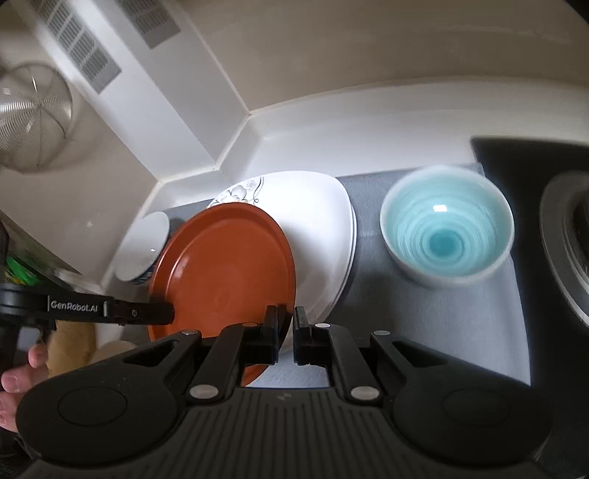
[request] Checking: how far is the pale blue bowl at pixel 447,230 from my camera right now (cm)? Leave out the unit.
[reply] 23.9
[request] What's the length of the vector from the pale blue bowl at pixel 447,230 to the grey mat at pixel 423,316 (cm)? Leave out the unit.
[reply] 9.2
[request] how far pixel 108,116 from pixel 431,42
In cm, please. Leave out the unit.
[reply] 50.6
[request] In the actual world, pixel 406,441 is how far from pixel 250,11 (cm)? Leave out the unit.
[reply] 46.5
[request] Which is nearer to us in this shot, the grey mat at pixel 423,316 or pixel 406,441?
[reply] pixel 406,441
